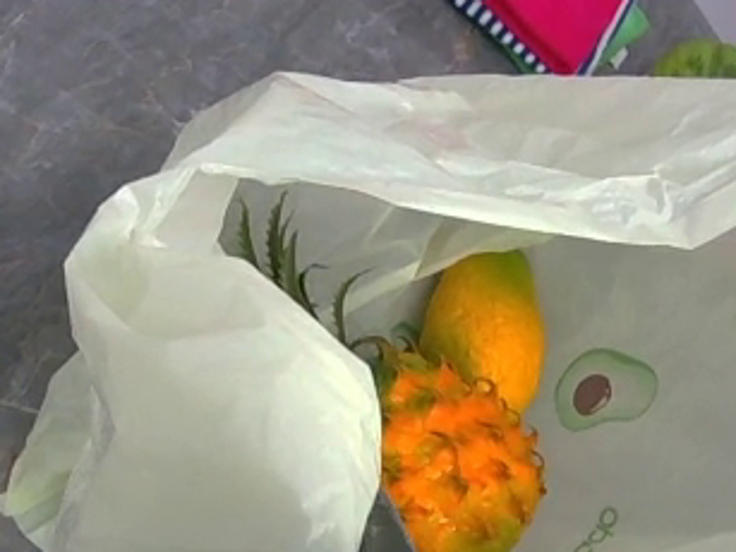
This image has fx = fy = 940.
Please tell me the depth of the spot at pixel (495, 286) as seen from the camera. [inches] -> Approximately 16.4 inches
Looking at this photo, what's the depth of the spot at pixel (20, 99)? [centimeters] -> Approximately 44.8 centimeters
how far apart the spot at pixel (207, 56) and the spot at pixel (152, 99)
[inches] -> Approximately 1.8 inches
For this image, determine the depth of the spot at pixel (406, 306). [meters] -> Approximately 0.429 meters
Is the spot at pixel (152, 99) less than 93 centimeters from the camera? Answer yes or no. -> Yes
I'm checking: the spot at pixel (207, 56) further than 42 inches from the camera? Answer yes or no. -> No
